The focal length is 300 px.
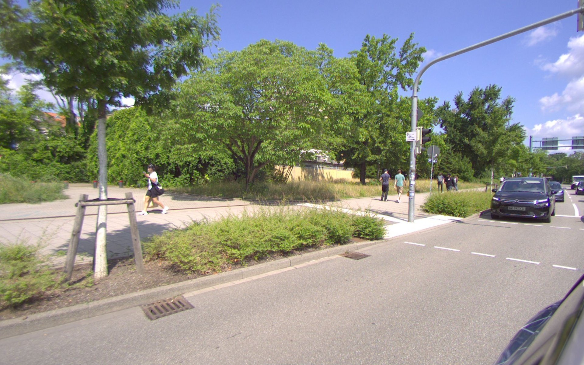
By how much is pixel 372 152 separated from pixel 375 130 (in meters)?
2.04

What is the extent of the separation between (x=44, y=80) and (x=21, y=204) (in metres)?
9.77

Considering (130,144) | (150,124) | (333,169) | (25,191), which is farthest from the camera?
(333,169)

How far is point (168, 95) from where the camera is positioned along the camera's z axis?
4447mm

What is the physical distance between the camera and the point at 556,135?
4372 centimetres

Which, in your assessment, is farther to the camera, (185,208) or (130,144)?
(130,144)

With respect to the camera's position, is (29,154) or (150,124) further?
(29,154)

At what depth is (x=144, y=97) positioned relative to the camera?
4279 millimetres

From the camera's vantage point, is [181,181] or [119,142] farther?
[119,142]

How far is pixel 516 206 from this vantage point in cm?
1102

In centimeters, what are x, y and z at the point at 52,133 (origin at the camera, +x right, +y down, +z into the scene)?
(-2354, -435, 3011)

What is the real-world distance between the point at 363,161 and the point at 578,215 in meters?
19.4

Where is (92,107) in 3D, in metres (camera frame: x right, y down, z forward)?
(-2.70, -0.95, 4.18)

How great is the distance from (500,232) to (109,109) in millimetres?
9851

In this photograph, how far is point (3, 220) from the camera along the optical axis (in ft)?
25.8

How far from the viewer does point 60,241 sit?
20.1ft

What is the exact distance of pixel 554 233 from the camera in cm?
835

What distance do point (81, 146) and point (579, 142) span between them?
62.8 m

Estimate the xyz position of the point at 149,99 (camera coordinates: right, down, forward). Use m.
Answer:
(-1.99, -1.10, 4.32)

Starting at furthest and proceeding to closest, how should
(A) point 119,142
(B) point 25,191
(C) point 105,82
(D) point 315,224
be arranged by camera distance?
(A) point 119,142 > (B) point 25,191 > (D) point 315,224 > (C) point 105,82

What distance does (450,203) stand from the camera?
12.6 metres

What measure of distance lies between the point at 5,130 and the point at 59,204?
28925 mm

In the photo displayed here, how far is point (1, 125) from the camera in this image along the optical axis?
3044 cm
